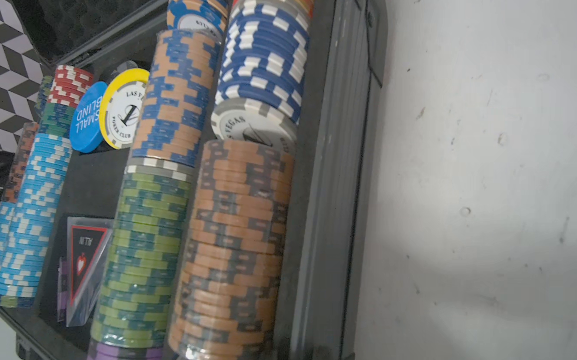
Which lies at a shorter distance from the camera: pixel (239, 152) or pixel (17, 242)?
Pixel (239, 152)
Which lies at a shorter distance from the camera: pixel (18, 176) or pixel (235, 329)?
Pixel (235, 329)
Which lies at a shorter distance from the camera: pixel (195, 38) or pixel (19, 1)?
Pixel (195, 38)
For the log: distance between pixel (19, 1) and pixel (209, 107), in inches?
9.6in
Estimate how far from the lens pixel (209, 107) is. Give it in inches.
5.9in
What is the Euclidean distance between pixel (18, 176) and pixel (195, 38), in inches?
8.6in
